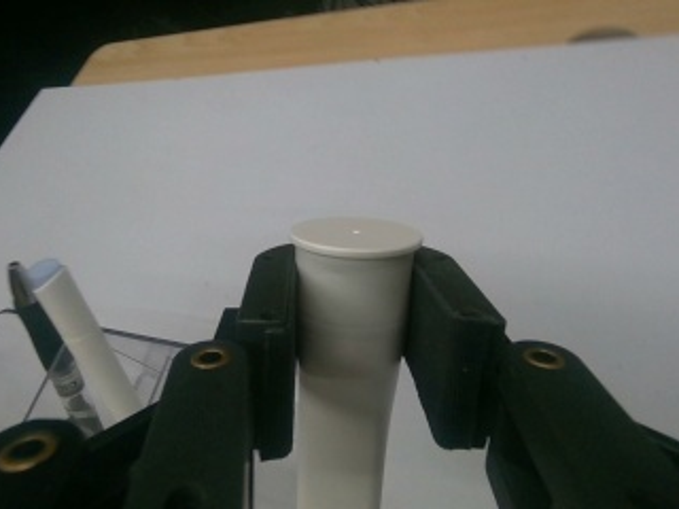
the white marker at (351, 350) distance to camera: 89 millimeters.
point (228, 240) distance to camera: 313 millimeters.
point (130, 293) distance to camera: 313 millimeters.
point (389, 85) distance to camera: 346 millimeters.
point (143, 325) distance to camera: 296 millimeters.
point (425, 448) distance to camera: 216 millimeters.
